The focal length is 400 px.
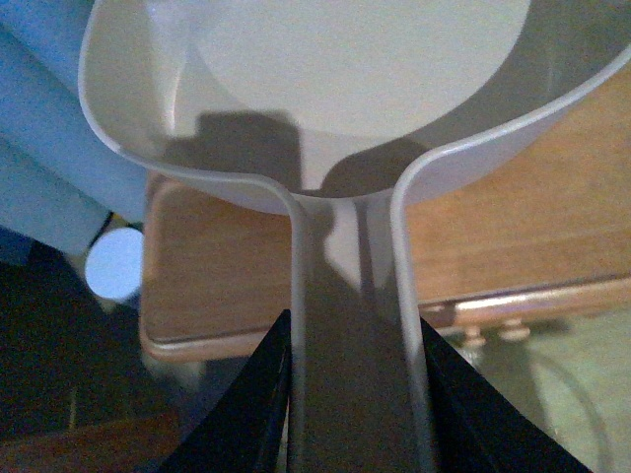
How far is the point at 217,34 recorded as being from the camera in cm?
20.8

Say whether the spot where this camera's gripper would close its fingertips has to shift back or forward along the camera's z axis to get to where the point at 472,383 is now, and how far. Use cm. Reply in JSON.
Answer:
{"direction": "back", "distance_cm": 2.9}

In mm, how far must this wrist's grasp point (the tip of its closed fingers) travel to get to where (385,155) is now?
97

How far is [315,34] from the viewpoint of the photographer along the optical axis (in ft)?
0.66

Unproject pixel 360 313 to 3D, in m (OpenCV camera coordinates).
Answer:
(0.011, 0.018, 0.096)

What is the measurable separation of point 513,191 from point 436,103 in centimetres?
5.9

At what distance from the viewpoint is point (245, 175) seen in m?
0.10

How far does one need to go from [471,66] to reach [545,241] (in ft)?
0.29

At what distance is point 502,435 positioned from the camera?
0.205 feet

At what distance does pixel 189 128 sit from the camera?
194 mm

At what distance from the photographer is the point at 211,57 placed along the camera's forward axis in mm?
206

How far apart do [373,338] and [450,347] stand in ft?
0.06

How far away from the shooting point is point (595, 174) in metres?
0.19

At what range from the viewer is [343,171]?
0.577ft

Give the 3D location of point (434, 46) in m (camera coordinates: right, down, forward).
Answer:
(0.057, -0.093, 0.186)

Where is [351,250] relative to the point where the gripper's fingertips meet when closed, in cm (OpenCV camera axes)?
(0.1, -1.9, 0.4)

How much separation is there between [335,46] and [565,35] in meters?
0.10

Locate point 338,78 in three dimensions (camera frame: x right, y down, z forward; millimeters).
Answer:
(11, -80, 191)

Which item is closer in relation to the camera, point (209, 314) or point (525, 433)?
point (525, 433)

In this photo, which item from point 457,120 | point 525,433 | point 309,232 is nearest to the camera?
point 525,433

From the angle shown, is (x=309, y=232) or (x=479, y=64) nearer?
(x=309, y=232)

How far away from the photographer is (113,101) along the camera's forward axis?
0.529 feet

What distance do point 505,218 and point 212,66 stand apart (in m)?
0.17

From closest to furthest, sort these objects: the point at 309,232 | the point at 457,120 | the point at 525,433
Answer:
the point at 525,433 → the point at 309,232 → the point at 457,120

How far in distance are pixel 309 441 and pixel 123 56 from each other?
0.18m

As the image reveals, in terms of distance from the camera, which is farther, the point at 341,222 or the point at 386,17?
the point at 386,17

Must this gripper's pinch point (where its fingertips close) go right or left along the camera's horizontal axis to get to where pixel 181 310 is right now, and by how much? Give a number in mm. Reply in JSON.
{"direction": "left", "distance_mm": 77}
